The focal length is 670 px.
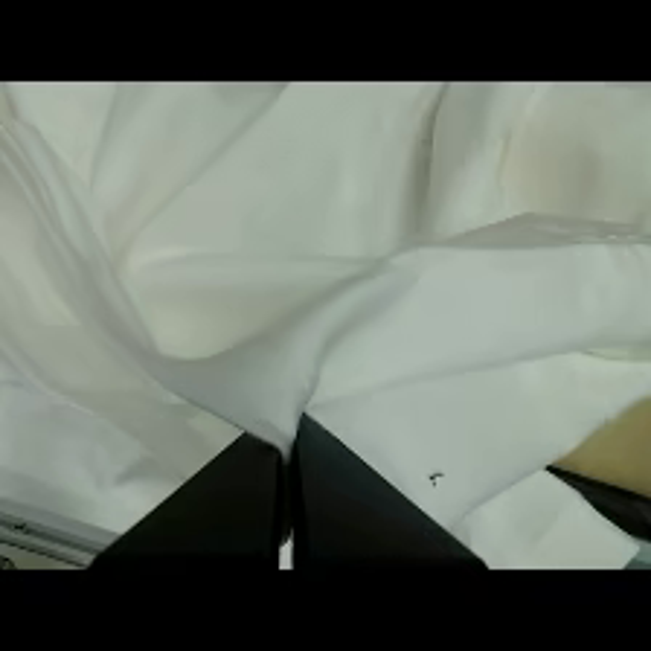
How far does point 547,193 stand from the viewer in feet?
1.15

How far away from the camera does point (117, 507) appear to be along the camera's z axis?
45.0 centimetres

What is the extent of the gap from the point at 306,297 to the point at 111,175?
12.6 centimetres

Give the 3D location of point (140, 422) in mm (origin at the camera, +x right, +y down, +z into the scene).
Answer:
(-88, 39, 413)

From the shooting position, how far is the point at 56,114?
0.36 metres

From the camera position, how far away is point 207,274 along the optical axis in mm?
378

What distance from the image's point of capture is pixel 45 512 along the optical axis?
17.94 inches

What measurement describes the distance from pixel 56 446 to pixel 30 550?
80 mm

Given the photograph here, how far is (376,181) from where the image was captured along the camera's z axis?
35.7 cm

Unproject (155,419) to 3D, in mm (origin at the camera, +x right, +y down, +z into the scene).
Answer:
(-79, 37, 414)

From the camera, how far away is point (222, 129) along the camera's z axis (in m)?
0.35

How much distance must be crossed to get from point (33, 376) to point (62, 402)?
0.086 feet

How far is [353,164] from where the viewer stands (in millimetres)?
355

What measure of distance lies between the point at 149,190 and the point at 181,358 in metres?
0.10

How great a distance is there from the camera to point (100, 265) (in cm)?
37.7

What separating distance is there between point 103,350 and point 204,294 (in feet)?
0.25

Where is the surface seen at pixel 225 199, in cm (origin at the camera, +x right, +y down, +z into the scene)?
(-3.1, -8.9, 36.7)

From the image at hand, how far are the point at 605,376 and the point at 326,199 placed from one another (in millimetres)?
176
